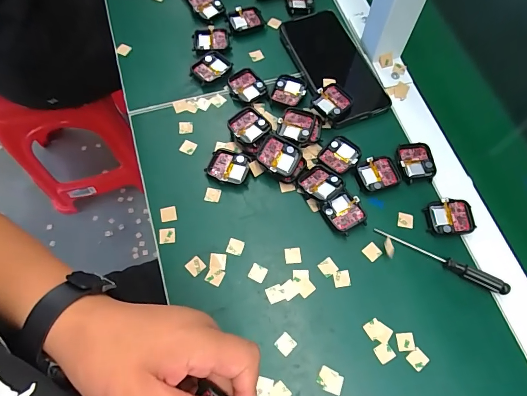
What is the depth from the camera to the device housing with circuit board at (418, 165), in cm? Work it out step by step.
Edges: (396, 163), (434, 163)
True span parallel to the image plane ≈ 4.2 cm
Span in the image = 434 − 396 = 38 px
Focal length ≈ 340 px
Distance from the camera = focal length × true span ÷ span in the image = 340 × 4.2 ÷ 38 = 37.6 cm
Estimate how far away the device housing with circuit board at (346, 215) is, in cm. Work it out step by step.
Edges: (326, 221), (359, 200)
True span parallel to the image plane ≈ 4.0 cm
Span in the image = √((359 − 326)² + (221 − 200)²) = 39 px
Distance from the camera = focal length × true span ÷ span in the image = 340 × 4.0 ÷ 39 = 34.9 cm
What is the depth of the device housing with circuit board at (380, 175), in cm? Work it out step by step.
Edges: (357, 180), (396, 168)
True span parallel to the image plane ≈ 4.3 cm
Span in the image = √((396 − 357)² + (180 − 168)²) = 41 px
Distance from the camera = focal length × true span ÷ span in the image = 340 × 4.3 ÷ 41 = 35.7 cm
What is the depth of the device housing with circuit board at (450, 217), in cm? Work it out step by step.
Edges: (425, 217), (473, 217)
True span parallel to the image plane ≈ 4.9 cm
Span in the image = 473 − 425 = 48 px
Distance from the camera = focal length × true span ÷ span in the image = 340 × 4.9 ÷ 48 = 34.7 cm
